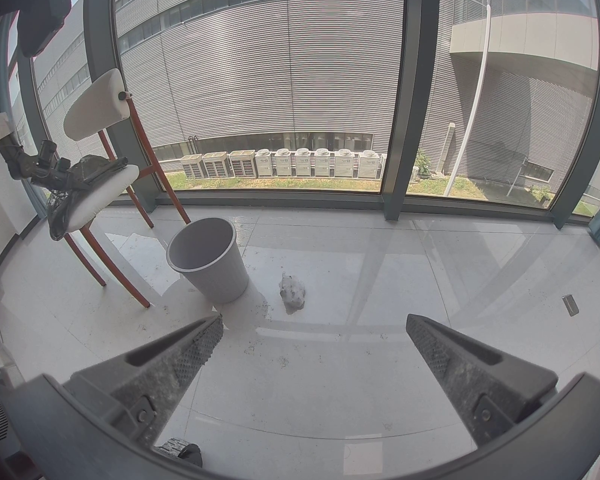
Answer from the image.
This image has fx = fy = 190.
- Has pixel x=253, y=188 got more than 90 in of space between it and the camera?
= No.
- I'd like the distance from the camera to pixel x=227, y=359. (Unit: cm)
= 54.1
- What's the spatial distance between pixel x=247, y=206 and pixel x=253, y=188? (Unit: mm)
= 113
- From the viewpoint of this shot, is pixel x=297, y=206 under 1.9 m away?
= Yes.
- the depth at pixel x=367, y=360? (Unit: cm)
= 50.7
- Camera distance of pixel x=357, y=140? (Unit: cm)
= 81.4
